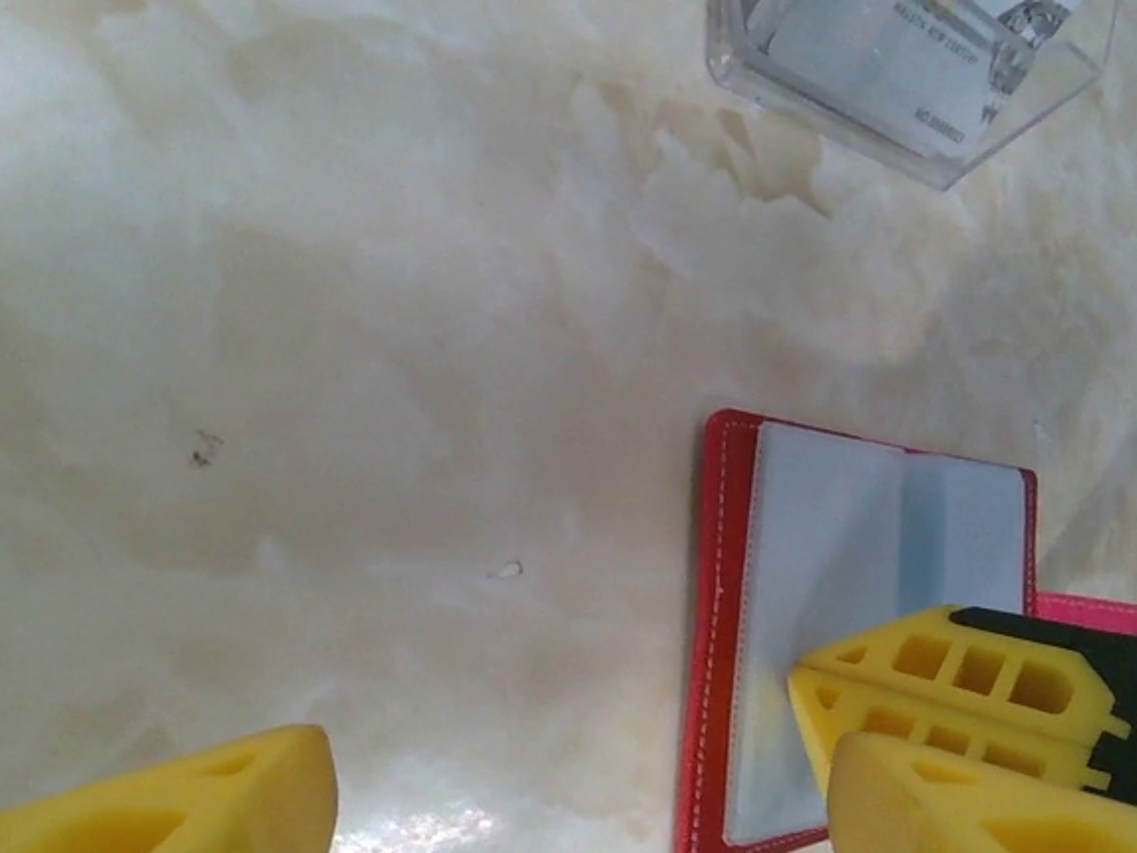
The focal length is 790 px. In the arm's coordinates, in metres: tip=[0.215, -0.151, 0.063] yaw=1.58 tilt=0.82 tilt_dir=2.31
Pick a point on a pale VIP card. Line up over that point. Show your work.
Pale VIP card: at (921, 70)
Where the gripper would land: (395, 696)
Offset right in the image ≈ 0.131 m
Offset up in the image ≈ 0.148 m
Image right, in the arm's axes = (cos(yaw), sin(yaw)) = (cos(1.58), sin(1.58)) = (-0.009, 1.000)
Image up, in the arm's axes = (-sin(yaw), cos(yaw)) = (-1.000, -0.009)
Move = offset right × image right + offset up × image up = 0.131 × (-0.009, 1.000) + 0.148 × (-1.000, -0.009) = (-0.149, 0.130) m
Goal = tip + move = (0.215, -0.151) + (-0.149, 0.130) = (0.066, -0.021) m
Length of the move = √((-0.149)² + 0.130²) = 0.198 m
Lined up before the move (within 0.02 m)? 0.198 ≥ 0.02, so no
